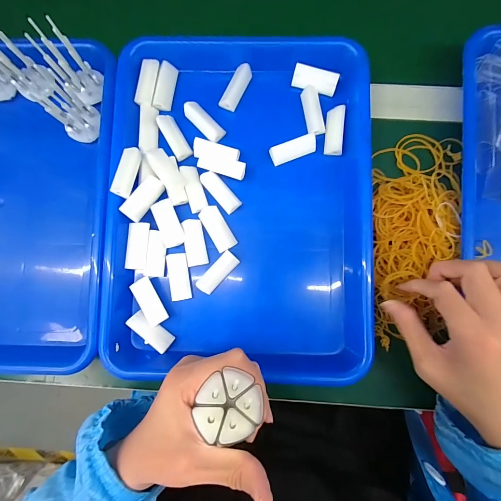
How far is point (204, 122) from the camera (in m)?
0.276
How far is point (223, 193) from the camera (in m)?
0.274
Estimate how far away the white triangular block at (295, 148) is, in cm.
28.0
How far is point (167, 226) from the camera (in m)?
0.269
